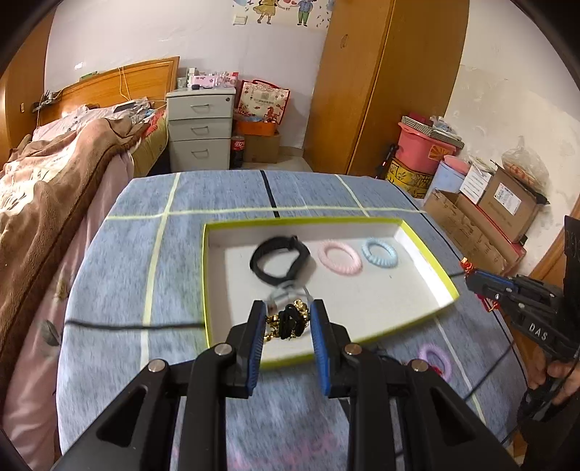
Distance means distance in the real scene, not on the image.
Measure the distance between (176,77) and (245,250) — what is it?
5.319 ft

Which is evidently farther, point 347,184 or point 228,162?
point 228,162

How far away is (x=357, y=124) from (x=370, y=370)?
3.782 ft

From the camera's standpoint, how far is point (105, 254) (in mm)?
203

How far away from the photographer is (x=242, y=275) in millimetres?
225

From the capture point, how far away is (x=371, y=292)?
0.23 metres

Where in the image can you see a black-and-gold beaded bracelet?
[290, 321]

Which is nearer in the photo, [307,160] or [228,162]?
[228,162]

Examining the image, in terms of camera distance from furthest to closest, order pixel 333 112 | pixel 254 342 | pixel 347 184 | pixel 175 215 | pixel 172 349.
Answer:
pixel 333 112 → pixel 347 184 → pixel 175 215 → pixel 172 349 → pixel 254 342

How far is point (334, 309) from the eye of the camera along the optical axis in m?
0.21

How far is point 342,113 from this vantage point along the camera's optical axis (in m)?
1.07

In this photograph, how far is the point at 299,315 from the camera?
12.1 centimetres

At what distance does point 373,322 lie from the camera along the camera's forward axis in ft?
0.68

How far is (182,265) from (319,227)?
167mm

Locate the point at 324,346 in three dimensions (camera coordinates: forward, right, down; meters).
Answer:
(0.077, 0.014, 0.037)

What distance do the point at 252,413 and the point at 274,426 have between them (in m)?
0.02

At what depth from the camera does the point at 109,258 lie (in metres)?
0.20

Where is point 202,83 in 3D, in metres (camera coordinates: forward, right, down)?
(1.086, -0.552, -1.091)
